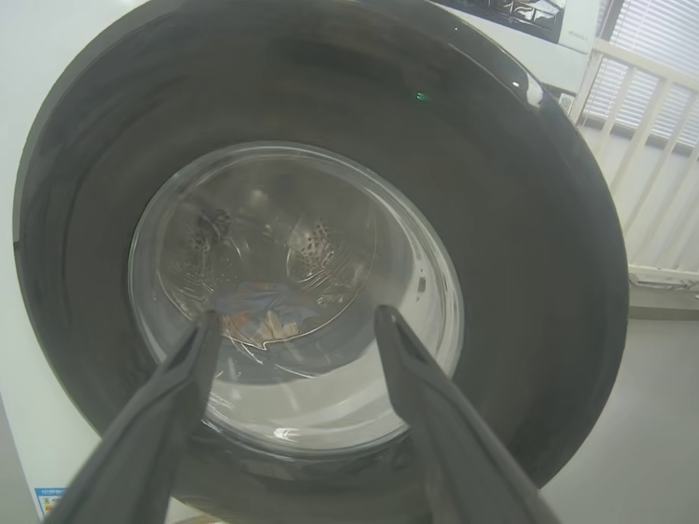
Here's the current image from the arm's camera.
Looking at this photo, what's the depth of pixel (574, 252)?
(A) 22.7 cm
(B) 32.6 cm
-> A
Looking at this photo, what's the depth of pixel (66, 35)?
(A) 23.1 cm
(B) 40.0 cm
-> A
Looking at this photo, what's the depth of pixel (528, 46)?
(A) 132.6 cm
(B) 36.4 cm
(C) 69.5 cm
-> B
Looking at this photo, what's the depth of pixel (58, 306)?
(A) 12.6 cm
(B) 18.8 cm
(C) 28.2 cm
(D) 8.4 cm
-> C
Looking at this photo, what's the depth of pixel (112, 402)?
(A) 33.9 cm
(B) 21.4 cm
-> A
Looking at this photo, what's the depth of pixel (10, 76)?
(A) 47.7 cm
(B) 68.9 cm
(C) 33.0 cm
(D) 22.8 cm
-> D
